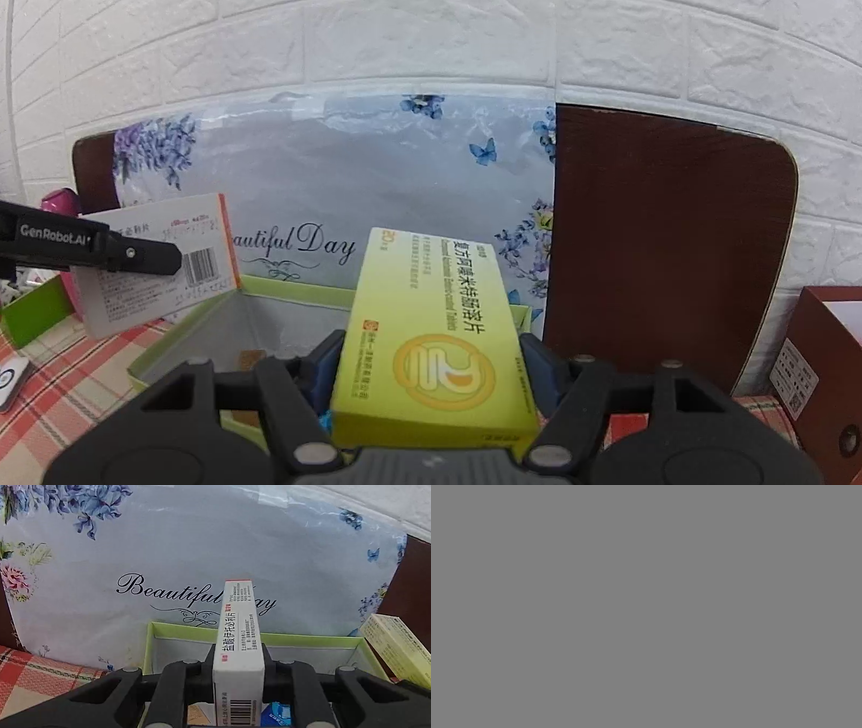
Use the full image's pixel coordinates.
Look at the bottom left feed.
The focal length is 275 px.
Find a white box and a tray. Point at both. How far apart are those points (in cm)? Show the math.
White box: pixel (238, 647), depth ≈ 10.4 cm
Tray: pixel (205, 630), depth ≈ 30.1 cm
Difference across the image ≈ 4.6 cm
Depth difference = 30.1 - 10.4 = 19.7 cm
Straight-line distance = √(difference across the image² + depth difference²) = √(4.6² + 19.7²) = 20.2 cm
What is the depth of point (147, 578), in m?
0.271
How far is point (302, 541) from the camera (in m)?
0.277
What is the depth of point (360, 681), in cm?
8.7
